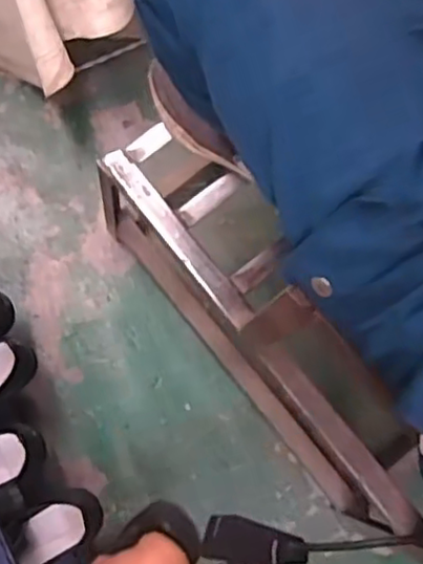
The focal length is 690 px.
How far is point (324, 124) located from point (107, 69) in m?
0.849

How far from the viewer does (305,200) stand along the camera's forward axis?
0.400m

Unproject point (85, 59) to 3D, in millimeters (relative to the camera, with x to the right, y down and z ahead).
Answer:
(-214, -378, 1134)

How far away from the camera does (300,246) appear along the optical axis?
0.422 meters

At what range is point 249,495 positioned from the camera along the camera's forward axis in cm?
104.2

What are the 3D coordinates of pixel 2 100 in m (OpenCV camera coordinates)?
(-0.349, -0.306, 1.110)

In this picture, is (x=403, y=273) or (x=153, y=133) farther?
(x=153, y=133)

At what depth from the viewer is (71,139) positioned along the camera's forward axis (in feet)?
3.583

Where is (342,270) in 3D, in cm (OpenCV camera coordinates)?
(7.3, -0.8, 40.9)

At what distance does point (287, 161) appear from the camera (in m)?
0.398

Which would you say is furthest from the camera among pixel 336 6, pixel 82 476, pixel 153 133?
pixel 82 476

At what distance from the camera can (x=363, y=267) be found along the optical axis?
0.396 metres

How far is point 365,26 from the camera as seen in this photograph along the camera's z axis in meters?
0.375

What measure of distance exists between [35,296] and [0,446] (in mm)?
249

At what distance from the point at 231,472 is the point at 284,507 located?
0.290 feet

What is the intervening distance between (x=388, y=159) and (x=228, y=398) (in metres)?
0.728

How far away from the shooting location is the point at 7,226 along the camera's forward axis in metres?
1.071

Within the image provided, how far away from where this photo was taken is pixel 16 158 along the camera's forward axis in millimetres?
1097

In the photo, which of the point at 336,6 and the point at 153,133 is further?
the point at 153,133

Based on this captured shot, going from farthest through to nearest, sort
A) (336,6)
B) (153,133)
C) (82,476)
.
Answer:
(82,476) → (153,133) → (336,6)

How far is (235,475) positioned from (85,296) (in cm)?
34.7

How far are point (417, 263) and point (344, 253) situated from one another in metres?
0.039

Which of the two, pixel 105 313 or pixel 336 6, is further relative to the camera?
pixel 105 313
